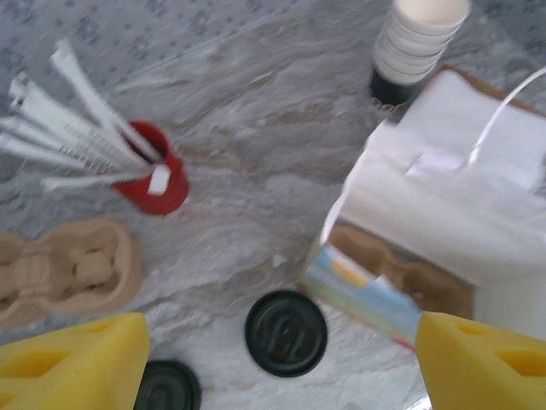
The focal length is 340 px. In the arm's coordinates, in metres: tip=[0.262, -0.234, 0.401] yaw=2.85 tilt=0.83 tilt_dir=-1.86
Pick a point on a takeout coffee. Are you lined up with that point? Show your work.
Takeout coffee: at (286, 333)
Going straight down, the gripper lands at: (281, 339)
Gap right in the image ≈ 0.005 m
Gap up in the image ≈ 0.006 m
Image right, in the arm's axes = (cos(yaw), sin(yaw)) = (cos(2.85), sin(2.85)) = (-0.958, 0.287)
Image up, in the arm's axes = (-sin(yaw), cos(yaw)) = (-0.287, -0.958)
Move = gap right × image right + gap up × image up = 0.005 × (-0.958, 0.287) + 0.006 × (-0.287, -0.958) = (-0.007, -0.004) m
New position = tip + move = (0.262, -0.234) + (-0.007, -0.004) = (0.255, -0.238) m
Distance to move = √((-0.007)² + (-0.004)²) = 0.008 m
Lined up (within 0.02 m)? 0.008 < 0.02, so yes
